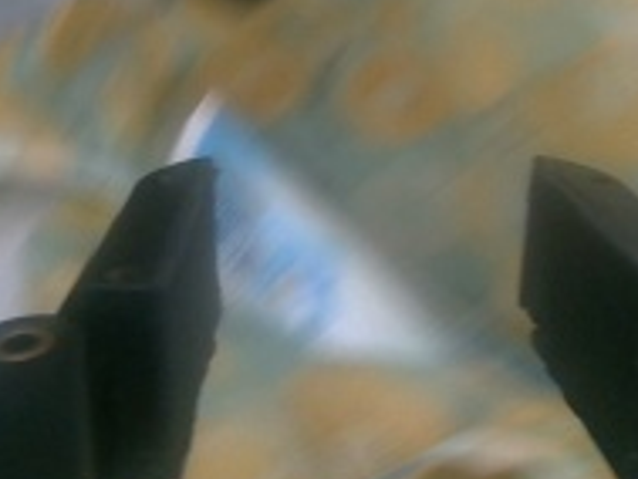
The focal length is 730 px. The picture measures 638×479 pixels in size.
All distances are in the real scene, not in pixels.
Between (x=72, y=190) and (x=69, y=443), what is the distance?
0.791 ft

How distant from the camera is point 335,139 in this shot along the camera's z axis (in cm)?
27.7

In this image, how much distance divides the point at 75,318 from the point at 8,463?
0.065ft

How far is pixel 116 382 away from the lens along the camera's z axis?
0.075 meters

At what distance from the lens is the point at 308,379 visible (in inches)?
9.17

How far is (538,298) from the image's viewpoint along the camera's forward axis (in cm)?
10.1

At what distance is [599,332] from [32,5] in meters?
0.329

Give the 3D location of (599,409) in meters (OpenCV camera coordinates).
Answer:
(0.032, 0.019, 0.086)

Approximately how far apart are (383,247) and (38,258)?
0.127 m

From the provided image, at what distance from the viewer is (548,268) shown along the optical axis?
0.097 metres

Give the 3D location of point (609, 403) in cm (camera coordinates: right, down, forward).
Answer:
(3.2, 1.8, 8.3)

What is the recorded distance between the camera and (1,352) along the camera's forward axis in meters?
0.068

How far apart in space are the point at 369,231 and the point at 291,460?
85 millimetres

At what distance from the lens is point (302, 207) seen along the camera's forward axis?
0.267m

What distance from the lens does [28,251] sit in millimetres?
272

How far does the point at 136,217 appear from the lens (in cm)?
8.8

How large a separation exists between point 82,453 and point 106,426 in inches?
0.79

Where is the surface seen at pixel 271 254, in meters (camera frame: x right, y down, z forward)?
(-0.017, 0.005, 0.256)

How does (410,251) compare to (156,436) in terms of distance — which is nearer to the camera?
(156,436)
